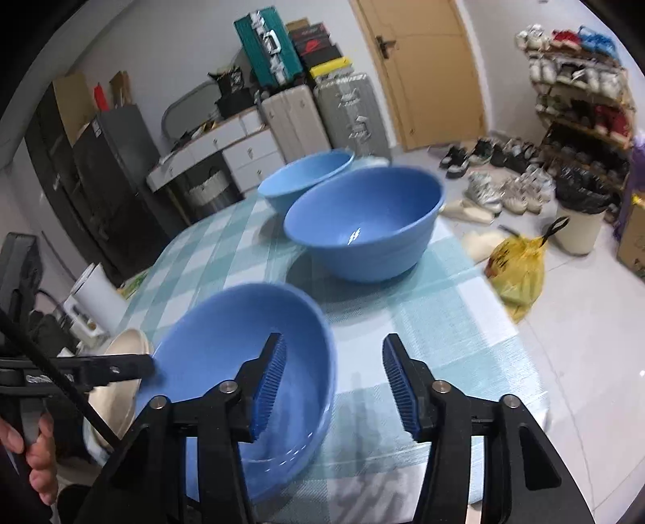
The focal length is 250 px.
> How far away does the spot at (310, 115) sit from the point where this was shot in meters? Round it.
About 1.22 m from the camera.
> Determine whether the spot at (193, 269) or the spot at (427, 439) is closer to the camera.
Pretty sure it's the spot at (427, 439).
> Depth-wise, which is further back, the spot at (387, 416) or the spot at (140, 145)?
The spot at (140, 145) is the farther one.
> What distance separates the spot at (274, 109) from the camera in meters? Round it.
Close to 1.16 m.
> What is the distance between the camera and the spot at (366, 87) in meters? Round it.
The spot at (366, 87) sits about 1.11 m away.
> How far are the spot at (387, 416) and the spot at (140, 145) from each other in meters? Round it.
Best guess: 2.30 m.
